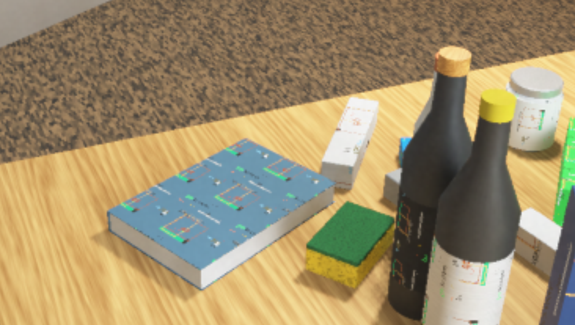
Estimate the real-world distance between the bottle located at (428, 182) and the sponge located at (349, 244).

17.4 cm.

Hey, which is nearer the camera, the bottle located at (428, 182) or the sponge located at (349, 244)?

The bottle.

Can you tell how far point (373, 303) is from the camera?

95.1 cm.

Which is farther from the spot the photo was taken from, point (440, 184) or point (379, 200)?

Point (379, 200).

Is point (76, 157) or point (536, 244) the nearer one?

Point (536, 244).

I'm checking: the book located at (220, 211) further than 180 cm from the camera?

No.

